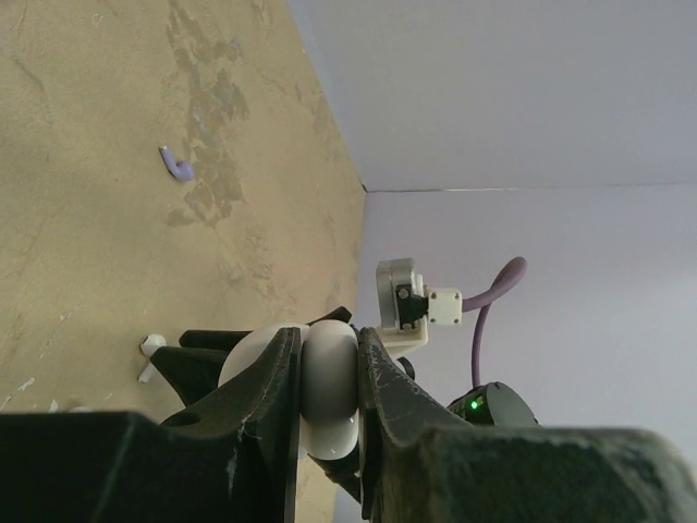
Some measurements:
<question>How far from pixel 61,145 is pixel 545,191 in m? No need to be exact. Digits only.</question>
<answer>0.88</answer>
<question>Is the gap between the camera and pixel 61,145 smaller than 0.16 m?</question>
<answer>No.</answer>
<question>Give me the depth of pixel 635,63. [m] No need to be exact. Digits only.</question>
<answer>0.59</answer>
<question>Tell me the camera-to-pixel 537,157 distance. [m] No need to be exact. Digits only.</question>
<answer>0.81</answer>
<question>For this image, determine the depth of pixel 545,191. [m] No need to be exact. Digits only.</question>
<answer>0.90</answer>
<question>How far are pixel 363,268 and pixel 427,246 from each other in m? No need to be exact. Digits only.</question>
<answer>0.15</answer>
